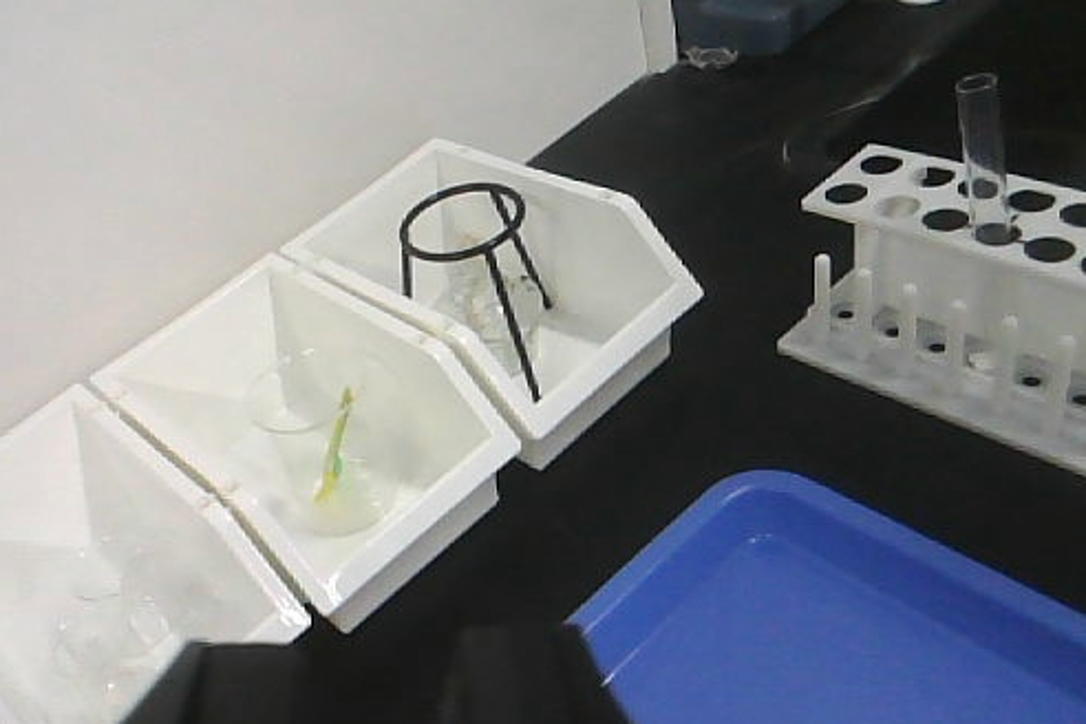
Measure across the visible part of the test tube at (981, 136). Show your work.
Actual size: about 9.3 cm
Opposite edges: (974, 73), (993, 242)
Apparent size = sqrt((993 - 974)^2 + (242 - 73)^2) = 170 px
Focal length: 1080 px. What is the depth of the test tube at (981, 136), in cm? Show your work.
Depth = focal length * actual size / apparent size = 1080 * 9.3 / 170 = 59.1 cm
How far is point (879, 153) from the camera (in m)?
0.671
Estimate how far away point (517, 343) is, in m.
0.689
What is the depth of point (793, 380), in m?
0.687
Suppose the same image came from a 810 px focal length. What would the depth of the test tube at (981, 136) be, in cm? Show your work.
Depth = focal length * actual size / apparent size = 810 * 9.3 / 170 = 44.3 cm
